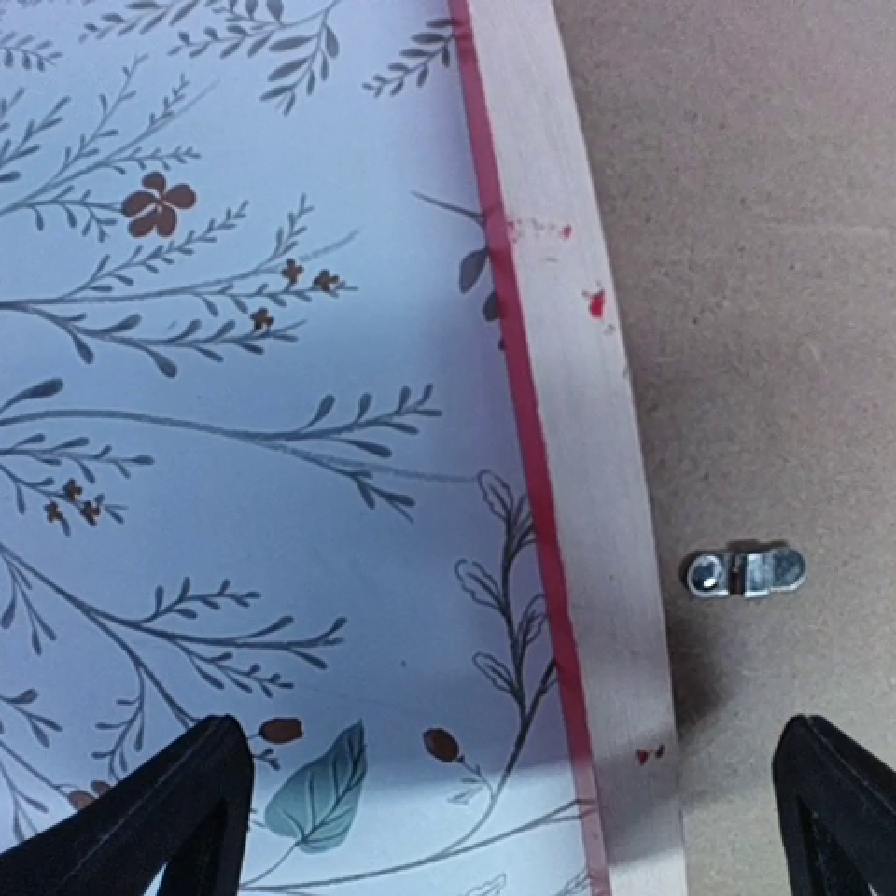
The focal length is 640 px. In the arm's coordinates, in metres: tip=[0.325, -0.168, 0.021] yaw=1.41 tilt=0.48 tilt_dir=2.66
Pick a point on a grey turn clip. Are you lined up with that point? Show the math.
Grey turn clip: pixel (755, 574)
Where the gripper would land: (496, 713)
Offset right in the picture ≈ 0.046 m
Offset up in the picture ≈ 0.027 m
Picture right, in the arm's axes = (cos(yaw), sin(yaw)) = (cos(1.41), sin(1.41)) = (0.160, 0.987)
Picture up, in the arm's axes = (-sin(yaw), cos(yaw)) = (-0.987, 0.160)
Move = offset right * picture right + offset up * picture up = 0.046 * (0.160, 0.987) + 0.027 * (-0.987, 0.160) = (-0.019, 0.050) m
Target = tip + move = (0.325, -0.168) + (-0.019, 0.050) = (0.306, -0.118) m
Distance to move = sqrt((-0.019)^2 + 0.050^2) = 0.053 m
Lined up (within 0.02 m)? 0.053 >= 0.02, so no
